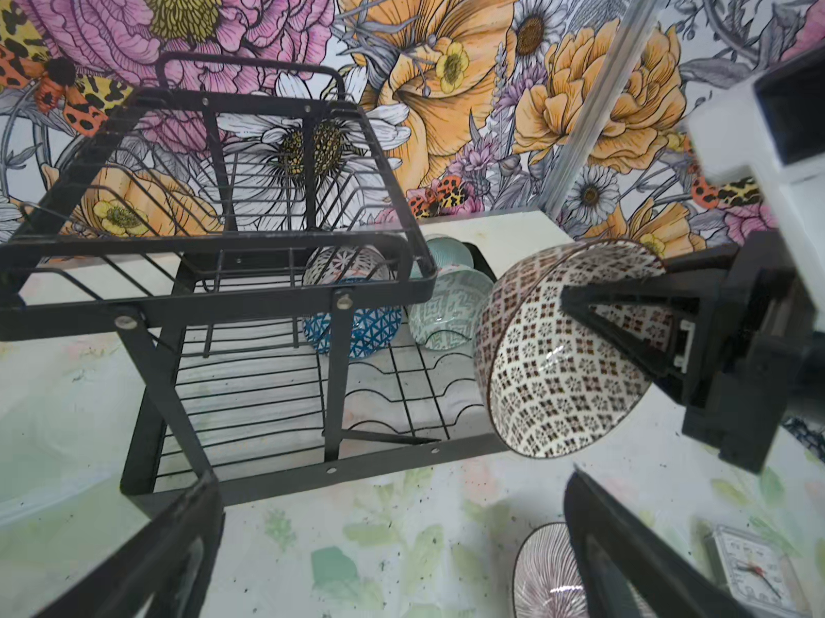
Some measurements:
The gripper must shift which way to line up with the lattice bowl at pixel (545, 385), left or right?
right
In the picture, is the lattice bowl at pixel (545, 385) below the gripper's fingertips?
no
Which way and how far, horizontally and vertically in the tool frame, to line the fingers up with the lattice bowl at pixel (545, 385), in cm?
right: 10.1 and down: 6.3
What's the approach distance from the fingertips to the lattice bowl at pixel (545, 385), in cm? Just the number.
11.8
